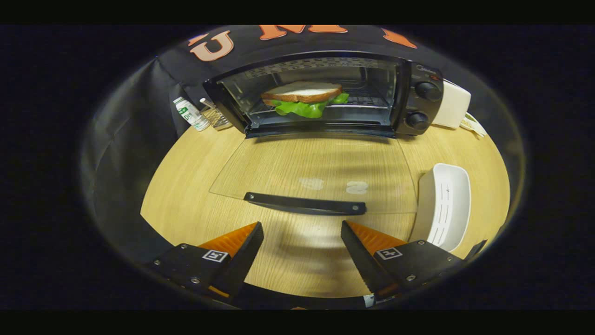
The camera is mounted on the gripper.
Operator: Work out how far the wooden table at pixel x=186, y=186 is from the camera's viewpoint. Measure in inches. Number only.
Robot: 12
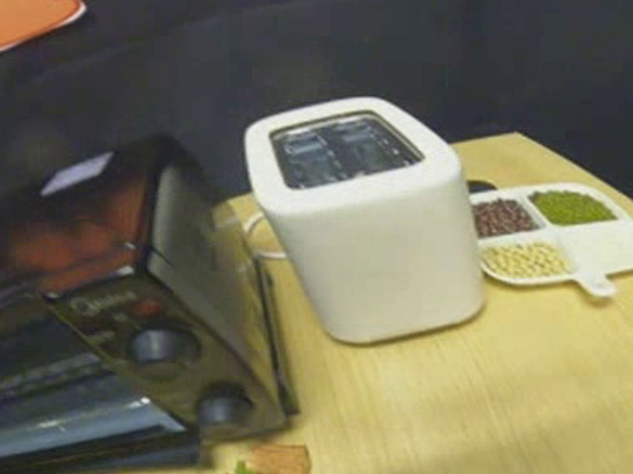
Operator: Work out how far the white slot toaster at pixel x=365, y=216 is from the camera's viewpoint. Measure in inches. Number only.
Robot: 12
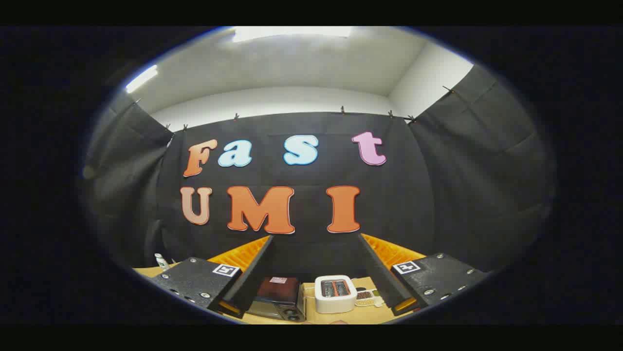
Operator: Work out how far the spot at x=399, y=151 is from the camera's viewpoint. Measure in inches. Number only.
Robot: 40
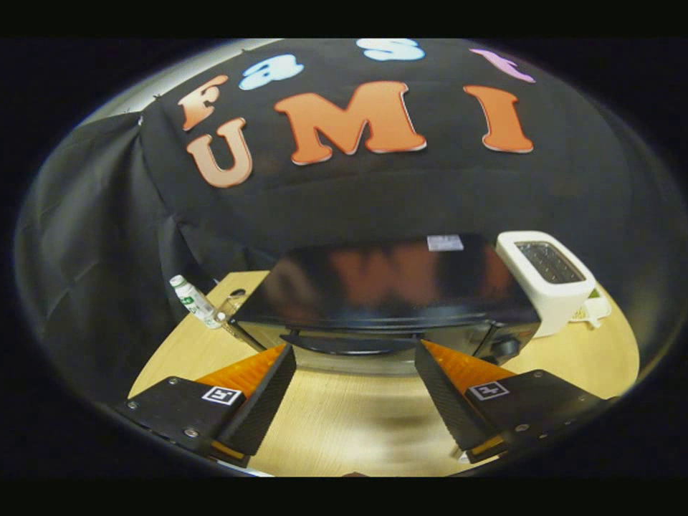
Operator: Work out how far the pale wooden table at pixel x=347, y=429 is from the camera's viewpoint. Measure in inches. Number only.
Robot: 10
